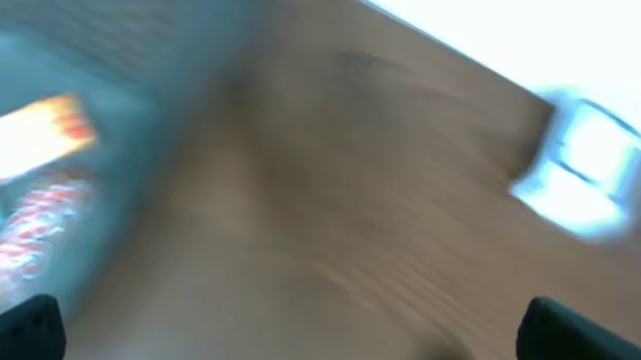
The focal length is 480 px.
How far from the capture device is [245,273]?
0.474 m

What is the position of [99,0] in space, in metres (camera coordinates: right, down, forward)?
(-0.245, -0.199, 0.505)

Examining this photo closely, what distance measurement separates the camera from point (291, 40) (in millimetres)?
570

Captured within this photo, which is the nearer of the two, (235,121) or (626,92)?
(235,121)

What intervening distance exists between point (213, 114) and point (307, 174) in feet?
0.402

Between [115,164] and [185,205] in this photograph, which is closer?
[115,164]

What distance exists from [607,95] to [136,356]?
2.022ft

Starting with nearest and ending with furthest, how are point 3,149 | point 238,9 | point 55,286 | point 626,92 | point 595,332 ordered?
point 595,332
point 55,286
point 3,149
point 238,9
point 626,92

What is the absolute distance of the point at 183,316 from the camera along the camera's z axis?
0.446 metres

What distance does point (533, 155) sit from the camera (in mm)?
617

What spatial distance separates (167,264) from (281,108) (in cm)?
20.9

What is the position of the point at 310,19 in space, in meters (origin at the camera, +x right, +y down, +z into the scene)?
(-0.013, -0.199, 0.585)

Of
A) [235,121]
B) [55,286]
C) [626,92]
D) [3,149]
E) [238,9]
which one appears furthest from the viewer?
[626,92]

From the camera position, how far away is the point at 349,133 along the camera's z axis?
21.76 inches

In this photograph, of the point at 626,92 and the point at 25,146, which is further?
the point at 626,92

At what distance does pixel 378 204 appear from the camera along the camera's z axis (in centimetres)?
53.6

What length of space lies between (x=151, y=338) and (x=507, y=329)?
1.204 feet

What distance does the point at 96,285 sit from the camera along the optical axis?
0.432 m

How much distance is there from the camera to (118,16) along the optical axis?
51.3 centimetres

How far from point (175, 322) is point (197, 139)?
0.606 ft

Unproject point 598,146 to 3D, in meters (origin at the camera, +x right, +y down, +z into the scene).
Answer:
(0.305, -0.037, 0.546)

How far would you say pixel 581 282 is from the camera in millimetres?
580

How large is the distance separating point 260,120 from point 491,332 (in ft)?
1.099
